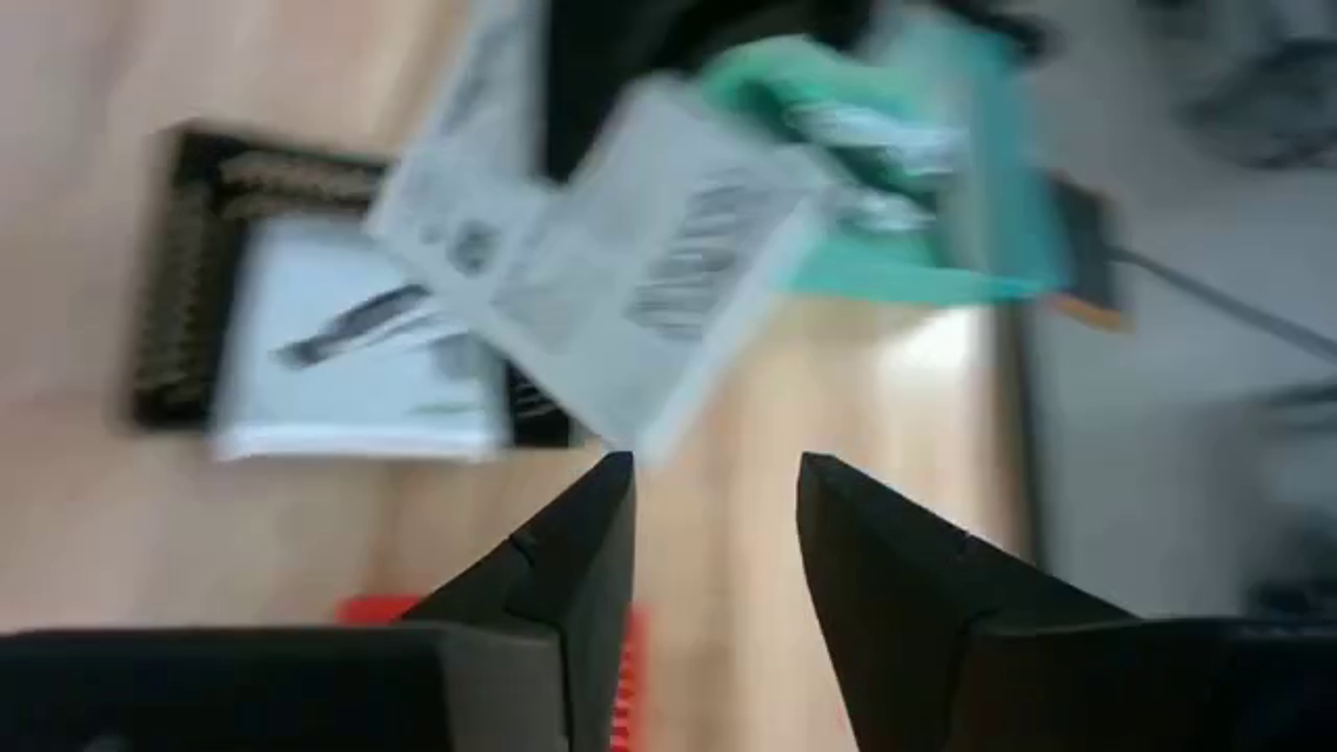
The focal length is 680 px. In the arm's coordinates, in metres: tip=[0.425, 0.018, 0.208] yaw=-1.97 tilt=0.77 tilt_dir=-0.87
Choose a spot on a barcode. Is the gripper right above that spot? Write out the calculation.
Barcode: pixel (686, 266)
Where the gripper would land: (485, 551)
Gap right in the picture ≈ 0.016 m
Gap up in the picture ≈ 0.064 m
Picture right, in the arm's axes = (cos(yaw), sin(yaw)) = (cos(-1.97), sin(-1.97)) = (-0.389, -0.921)
Picture up, in the arm's axes = (-sin(yaw), cos(yaw)) = (0.921, -0.389)
Move = gap right × picture right + gap up × picture up = 0.016 × (-0.389, -0.921) + 0.064 × (0.921, -0.389) = (0.053, -0.040) m
Goal = tip + move = (0.425, 0.018) + (0.053, -0.040) = (0.478, -0.022) m
Distance to move = √(0.053² + (-0.040)²) = 0.066 m
Lined up (within 0.02 m)? 0.066 ≥ 0.02, so no
